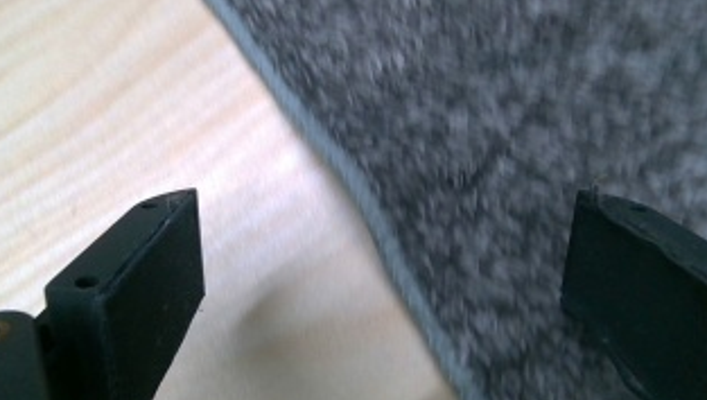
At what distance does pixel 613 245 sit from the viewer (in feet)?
0.261

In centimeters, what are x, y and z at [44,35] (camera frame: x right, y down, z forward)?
(-10.0, -5.3, 15.3)

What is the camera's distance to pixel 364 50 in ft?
0.452

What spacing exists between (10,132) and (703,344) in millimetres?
170

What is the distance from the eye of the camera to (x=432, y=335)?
109mm

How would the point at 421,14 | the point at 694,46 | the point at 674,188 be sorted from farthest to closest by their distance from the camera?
the point at 421,14
the point at 694,46
the point at 674,188

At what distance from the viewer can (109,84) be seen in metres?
0.143

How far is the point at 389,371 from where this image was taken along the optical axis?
10.7 cm

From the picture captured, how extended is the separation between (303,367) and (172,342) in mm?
34

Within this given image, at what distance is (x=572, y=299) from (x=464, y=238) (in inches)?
1.19

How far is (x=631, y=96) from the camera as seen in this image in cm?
10.4

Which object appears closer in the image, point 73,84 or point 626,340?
point 626,340

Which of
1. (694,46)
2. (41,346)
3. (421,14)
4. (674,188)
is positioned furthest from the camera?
(421,14)

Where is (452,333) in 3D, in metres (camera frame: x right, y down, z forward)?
(0.022, 0.029, 0.108)

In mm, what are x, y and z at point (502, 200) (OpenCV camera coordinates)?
(36, 0, 118)

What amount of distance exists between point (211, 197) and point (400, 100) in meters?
0.056

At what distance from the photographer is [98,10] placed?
15.4cm

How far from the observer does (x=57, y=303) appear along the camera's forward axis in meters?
0.063

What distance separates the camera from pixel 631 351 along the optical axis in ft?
0.251

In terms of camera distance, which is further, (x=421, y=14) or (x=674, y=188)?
(x=421, y=14)

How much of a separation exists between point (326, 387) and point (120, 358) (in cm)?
5.1

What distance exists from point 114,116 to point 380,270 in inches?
3.51

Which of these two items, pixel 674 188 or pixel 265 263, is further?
pixel 265 263
